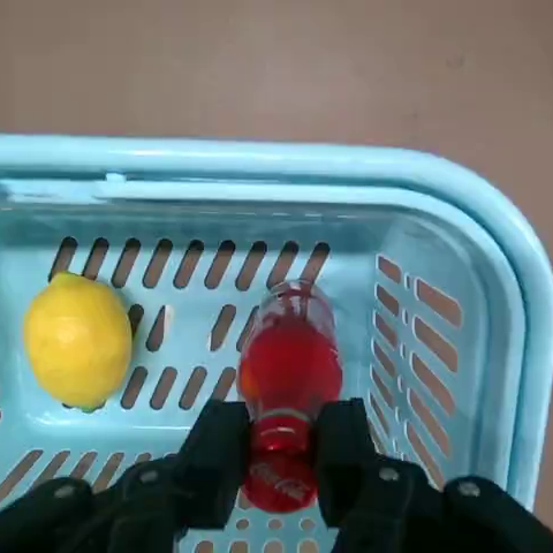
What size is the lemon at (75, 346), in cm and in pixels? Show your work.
Real span ~ 7.6 cm
Edge pixels: (58, 400), (96, 281)
Span in pixels = sqrt((96 - 58)**2 + (400 - 281)**2) = 125 px
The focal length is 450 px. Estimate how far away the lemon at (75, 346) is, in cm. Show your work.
Distance = focal length * real span / span in pixels = 450 * 7.6 / 125 = 27.4 cm
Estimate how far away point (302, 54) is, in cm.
28.6
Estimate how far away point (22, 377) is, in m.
0.32
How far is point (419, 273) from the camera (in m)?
0.21
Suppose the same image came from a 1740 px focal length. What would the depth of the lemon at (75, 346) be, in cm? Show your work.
Distance = focal length * real span / span in pixels = 1740 * 7.6 / 125 = 105.8 cm
